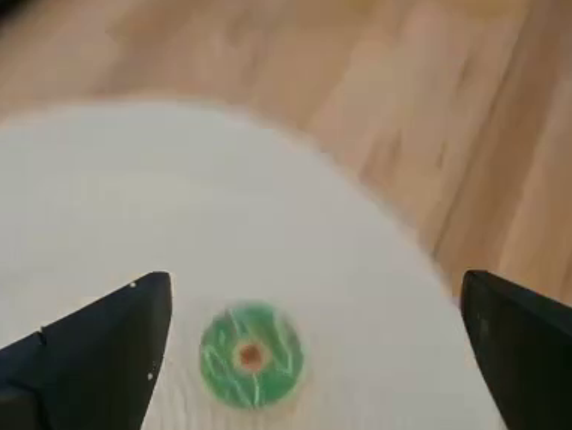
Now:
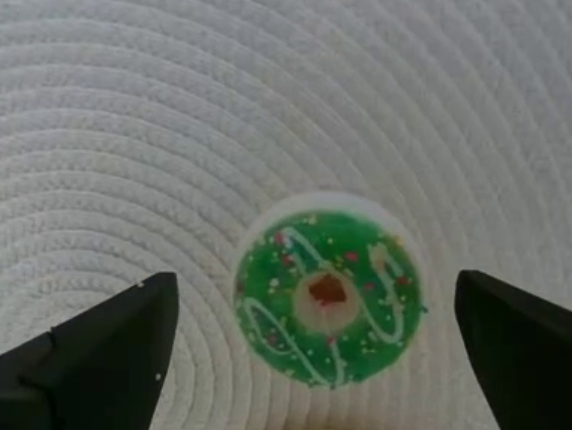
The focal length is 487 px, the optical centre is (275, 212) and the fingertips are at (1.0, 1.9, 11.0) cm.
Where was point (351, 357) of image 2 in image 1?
[264, 383]
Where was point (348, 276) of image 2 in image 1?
[264, 341]
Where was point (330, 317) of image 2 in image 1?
[252, 367]
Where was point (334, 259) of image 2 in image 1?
[256, 329]
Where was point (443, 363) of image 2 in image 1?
[318, 401]
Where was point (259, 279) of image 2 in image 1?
[215, 333]
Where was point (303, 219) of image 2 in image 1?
[239, 305]
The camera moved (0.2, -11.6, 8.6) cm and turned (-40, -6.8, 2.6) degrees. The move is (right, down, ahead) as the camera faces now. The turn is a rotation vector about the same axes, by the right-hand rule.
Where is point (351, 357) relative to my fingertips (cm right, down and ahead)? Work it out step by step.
Same point in image 1: (264, 383)
Lens distortion: small
Corrected for the turn = (264, 383) rotated by (40, 6.8, -2.6) degrees = (324, 27)
Parallax in y = 27 − 357 = -330 px
Pixels from centre = 27 − 212 = -185 px
Depth = (focal length × move down − pixels from centre × move ahead) / parallax = (487 × (-11.6) − (-185) × 8.6) / (-330) = (-5649.2 − (-1591)) / (-330) = -4058.2 / (-330) = 12.3 cm
Right of the camera = (x − centre x) × depth / focal length = (351 − 275) × 12.3 / 487 = 1.9 cm
Down from the camera = (y − centre y) × depth / focal length = (357 − 212) × 12.3 / 487 = 3.7 cm
Offset = (right, down, depth) − fingertips = (1.9, 3.7, 12.3) − (1.0, 1.9, 11.0) = (0.9, 1.8, 1.3) cm
Is that point where the fingertips would close? no
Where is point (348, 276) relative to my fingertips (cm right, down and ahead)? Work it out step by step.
Same point in image 1: (264, 341)
Lens distortion: small
Corrected for the turn = (264, 341) rotated by (40, 6.8, -2.6) degrees = (324, -18)
Parallax in y = -18 − 276 = -294 px
Pixels from centre = -18 − 212 = -230 px
Depth = (focal length × move down − pixels from centre × move ahead) / parallax = (487 × (-11.6) − (-230) × 8.6) / (-294) = (-5649.2 − (-1978)) / (-294) = -3671.2 / (-294) = 12.5 cm
Right of the camera = (x − centre x) × depth / focal length = (348 − 275) × 12.5 / 487 = 1.9 cm
Down from the camera = (y − centre y) × depth / focal length = (276 − 212) × 12.5 / 487 = 1.6 cm
Offset = (right, down, depth) − fingertips = (1.9, 1.6, 12.5) − (1.0, 1.9, 11.0) = (0.9, -0.3, 1.5) cm
Is that point where the fingertips would close? no
